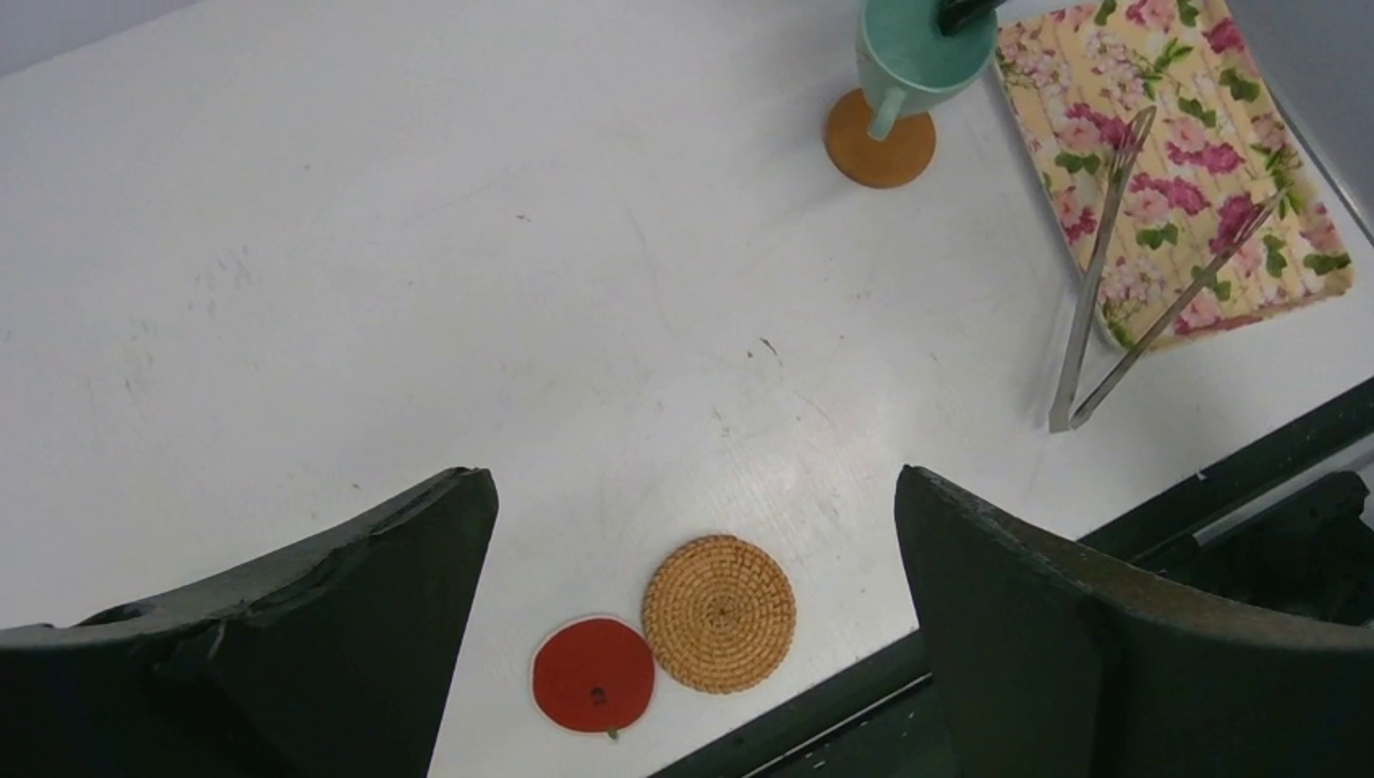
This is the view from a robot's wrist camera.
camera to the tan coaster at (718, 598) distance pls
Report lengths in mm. 497
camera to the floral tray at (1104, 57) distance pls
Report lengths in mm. 589
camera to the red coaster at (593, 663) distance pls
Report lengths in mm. 490
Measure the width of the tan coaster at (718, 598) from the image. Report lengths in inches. 4.2
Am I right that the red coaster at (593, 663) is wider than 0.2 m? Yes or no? no
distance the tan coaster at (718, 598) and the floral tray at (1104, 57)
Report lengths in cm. 55.0
